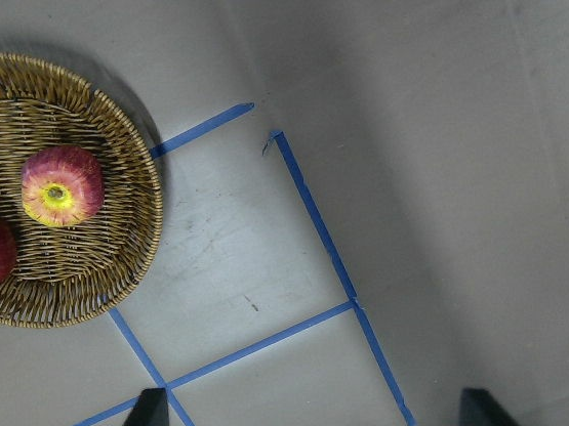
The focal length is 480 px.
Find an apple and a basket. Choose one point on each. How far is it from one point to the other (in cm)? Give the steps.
Apple: at (62, 176), depth ~ 38.5 cm
Basket: at (5, 107), depth ~ 42.8 cm
Difference across the image ~ 9.8 cm
Depth difference = 42.8 - 38.5 = 4.3 cm
Total distance = sqrt(difference across the image**2 + depth difference**2) = sqrt(9.8**2 + 4.3**2) = 10.7 cm
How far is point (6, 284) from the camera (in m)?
0.48
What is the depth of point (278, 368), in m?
0.55
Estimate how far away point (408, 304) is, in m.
0.53
